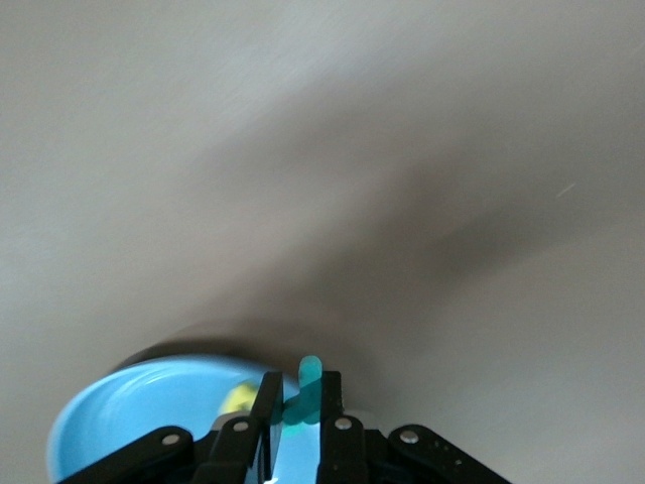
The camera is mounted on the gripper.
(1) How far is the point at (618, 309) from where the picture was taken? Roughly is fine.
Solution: Roughly 0.21 m.
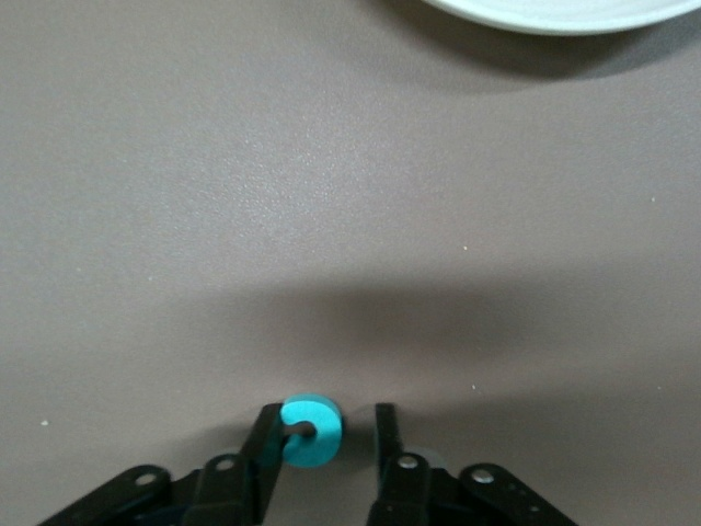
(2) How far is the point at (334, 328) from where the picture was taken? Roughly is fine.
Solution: Roughly 0.15 m.
